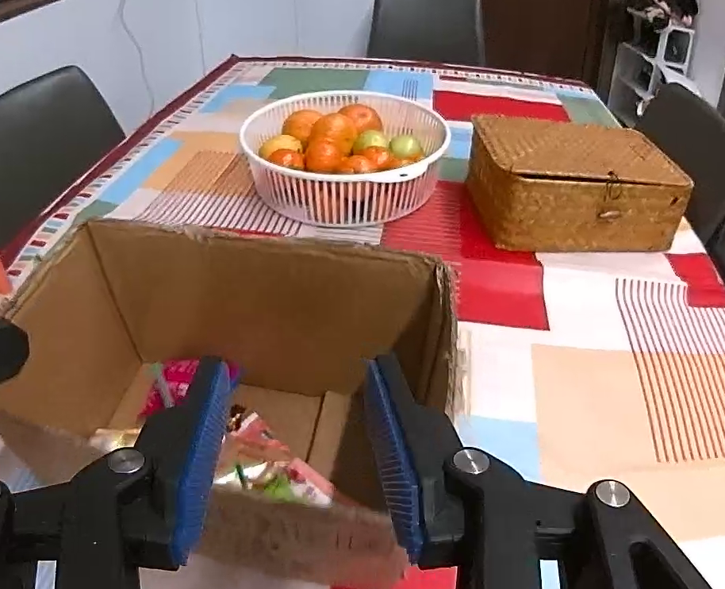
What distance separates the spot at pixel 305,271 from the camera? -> 279 millimeters
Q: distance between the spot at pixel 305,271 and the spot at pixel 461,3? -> 1542 millimeters
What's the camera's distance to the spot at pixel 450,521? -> 78 millimeters
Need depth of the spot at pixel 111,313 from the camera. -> 326 millimeters
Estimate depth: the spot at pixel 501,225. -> 505 millimeters
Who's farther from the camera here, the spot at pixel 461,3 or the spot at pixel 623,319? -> the spot at pixel 461,3
